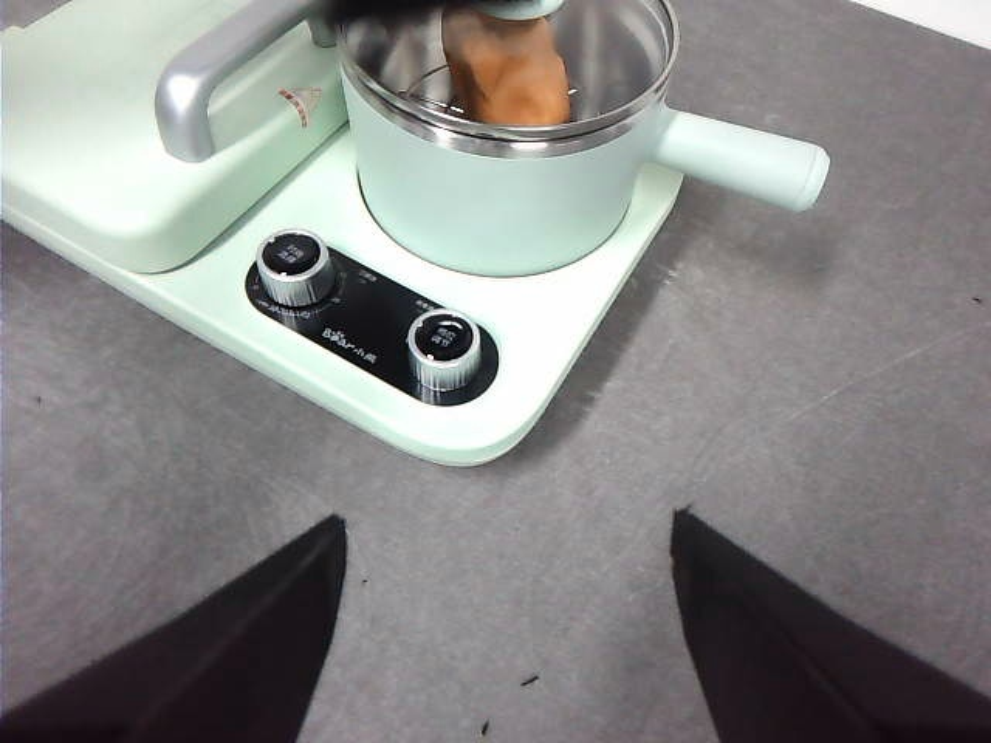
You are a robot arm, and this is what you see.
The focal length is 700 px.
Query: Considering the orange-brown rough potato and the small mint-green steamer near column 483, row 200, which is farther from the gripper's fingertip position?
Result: orange-brown rough potato
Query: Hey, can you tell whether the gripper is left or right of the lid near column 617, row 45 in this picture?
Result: left
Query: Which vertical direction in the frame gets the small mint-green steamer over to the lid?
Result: up
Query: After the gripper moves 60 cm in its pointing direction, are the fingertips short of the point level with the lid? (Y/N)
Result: N
